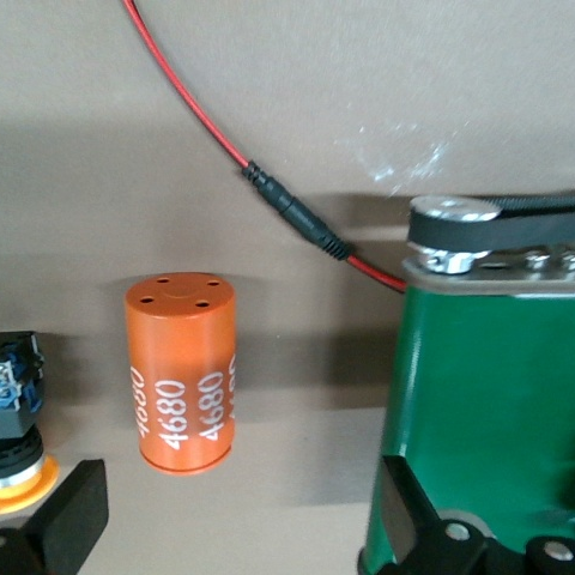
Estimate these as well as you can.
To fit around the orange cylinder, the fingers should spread 4.3 cm.
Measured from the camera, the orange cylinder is 17.7 cm away.
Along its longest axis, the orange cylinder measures 8.9 cm.
